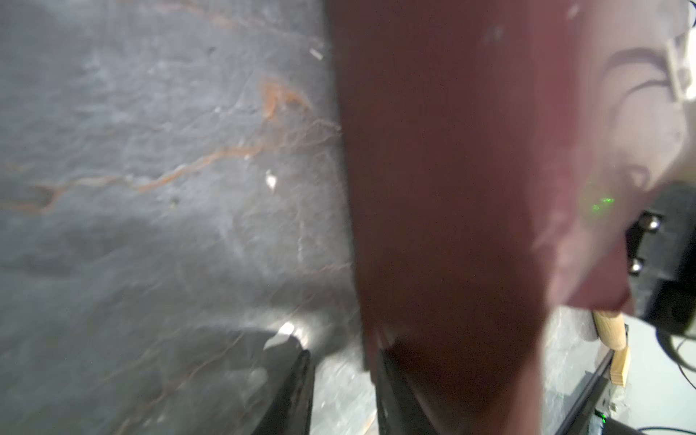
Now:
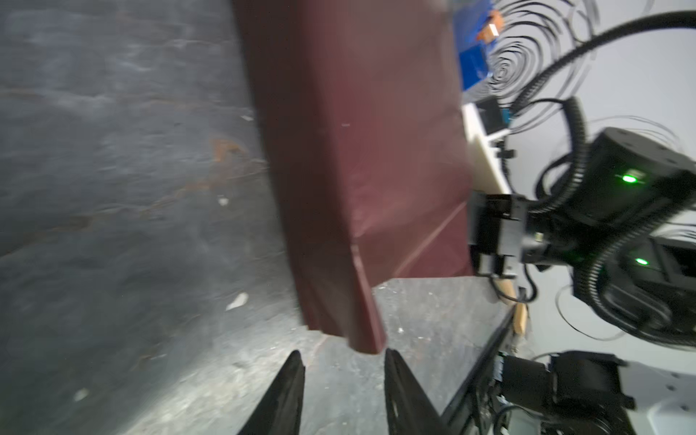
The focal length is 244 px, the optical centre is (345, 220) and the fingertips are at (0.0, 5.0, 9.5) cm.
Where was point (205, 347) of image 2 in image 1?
[227, 405]
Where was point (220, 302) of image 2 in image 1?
[255, 336]
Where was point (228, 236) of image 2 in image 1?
[274, 235]
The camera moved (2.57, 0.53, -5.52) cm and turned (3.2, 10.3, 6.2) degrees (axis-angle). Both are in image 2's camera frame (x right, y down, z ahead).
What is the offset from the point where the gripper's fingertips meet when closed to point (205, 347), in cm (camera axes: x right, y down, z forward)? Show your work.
In image 1: (227, 405)
Lens distortion: small
Without the rotation = (227, 405) rotated by (-3.2, -10.3, -6.2) degrees = (185, 466)
Disparity in y = 466 - 347 = 119 px
Pixels from centre = 466 - 220 = 246 px
Depth = (focal length * move down - pixels from centre * move ahead) / disparity = (244 * 0.53 - 246 * (-5.52)) / 119 = (129.32 - (-1357.92)) / 119 = 1487.24 / 119 = 12.5 cm
Right of the camera: about -7.2 cm
Down from the camera: about 6.1 cm
Offset = (right, down, depth) - fingertips = (-7.2, 6.1, 12.5) - (0.0, 5.0, 9.5) = (-7.2, 1.1, 3.0) cm
Between the fingers? no
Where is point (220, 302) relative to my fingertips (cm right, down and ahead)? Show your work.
In image 1: (255, 336)
Lens distortion: small
Without the rotation = (255, 336) rotated by (-3.2, -10.3, -6.2) degrees = (213, 377)
Disparity in y = 377 - 302 = 75 px
Pixels from centre = 377 - 220 = 157 px
Depth = (focal length * move down - pixels from centre * move ahead) / disparity = (244 * 0.53 - 157 * (-5.52)) / 75 = (129.32 - (-866.64)) / 75 = 995.96 / 75 = 13.3 cm
Right of the camera: about -6.8 cm
Down from the camera: about 4.2 cm
Offset = (right, down, depth) - fingertips = (-6.8, 4.2, 13.3) - (0.0, 5.0, 9.5) = (-6.8, -0.8, 3.8) cm
Between the fingers? no
